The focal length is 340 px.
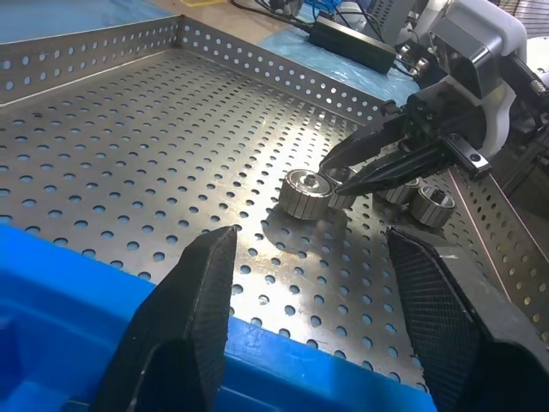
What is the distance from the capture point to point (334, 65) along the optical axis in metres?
0.65

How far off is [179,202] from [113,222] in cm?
4.3

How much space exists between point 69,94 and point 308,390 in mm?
279

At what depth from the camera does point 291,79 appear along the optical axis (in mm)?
435

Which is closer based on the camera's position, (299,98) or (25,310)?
(25,310)

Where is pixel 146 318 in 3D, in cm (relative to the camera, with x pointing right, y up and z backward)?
(-2.6, -2.2, -6.7)

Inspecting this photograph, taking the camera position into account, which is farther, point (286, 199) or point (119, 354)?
point (286, 199)

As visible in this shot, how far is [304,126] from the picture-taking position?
37.1cm

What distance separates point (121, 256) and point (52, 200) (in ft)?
0.17

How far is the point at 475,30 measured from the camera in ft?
0.60

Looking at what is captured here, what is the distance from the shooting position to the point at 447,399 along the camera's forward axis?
0.07 meters

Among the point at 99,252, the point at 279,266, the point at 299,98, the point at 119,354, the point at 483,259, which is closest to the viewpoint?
the point at 119,354

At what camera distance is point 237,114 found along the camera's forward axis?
1.112ft

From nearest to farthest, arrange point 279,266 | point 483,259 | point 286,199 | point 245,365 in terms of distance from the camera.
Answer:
point 245,365
point 279,266
point 286,199
point 483,259

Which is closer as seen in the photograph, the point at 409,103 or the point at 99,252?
the point at 99,252

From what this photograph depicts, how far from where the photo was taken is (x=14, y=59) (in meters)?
0.22

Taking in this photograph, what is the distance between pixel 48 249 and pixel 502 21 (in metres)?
0.23

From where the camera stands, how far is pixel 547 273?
0.23 meters

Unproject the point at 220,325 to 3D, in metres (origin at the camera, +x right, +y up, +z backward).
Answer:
(-0.014, -0.031, -0.090)

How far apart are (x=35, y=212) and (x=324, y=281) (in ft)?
0.53

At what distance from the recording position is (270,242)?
214mm

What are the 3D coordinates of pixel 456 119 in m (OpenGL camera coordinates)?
(0.123, 0.060, -0.224)

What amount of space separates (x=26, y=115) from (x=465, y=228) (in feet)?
1.21
